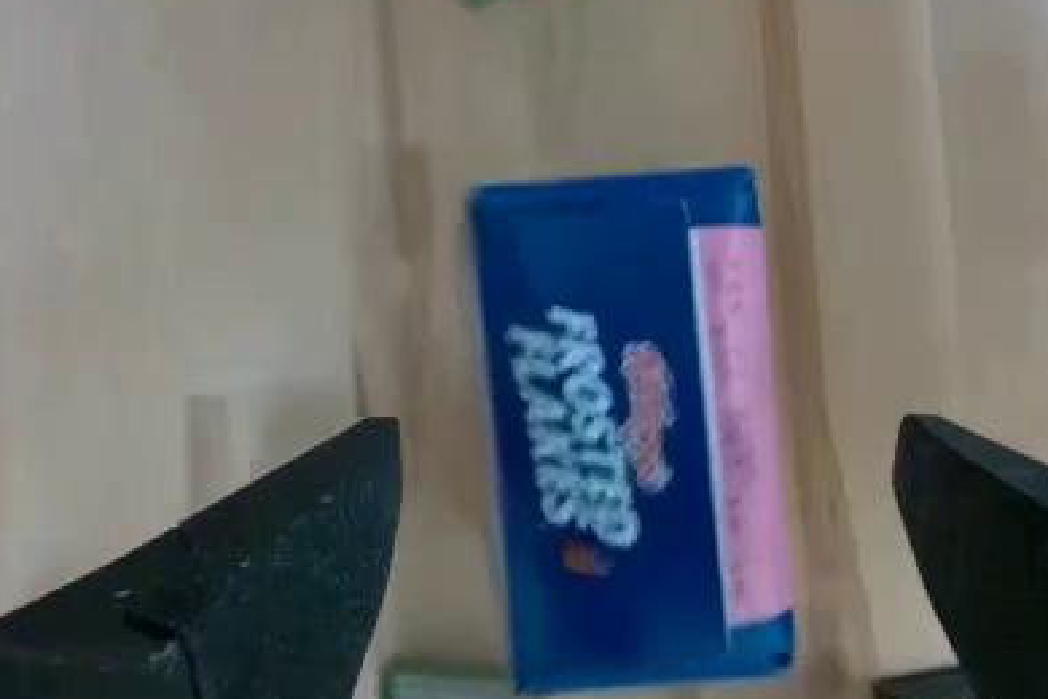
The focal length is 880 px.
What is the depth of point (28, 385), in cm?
21.8
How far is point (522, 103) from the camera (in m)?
0.243
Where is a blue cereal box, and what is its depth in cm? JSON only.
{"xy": [635, 428], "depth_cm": 11.6}
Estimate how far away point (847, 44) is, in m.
0.259
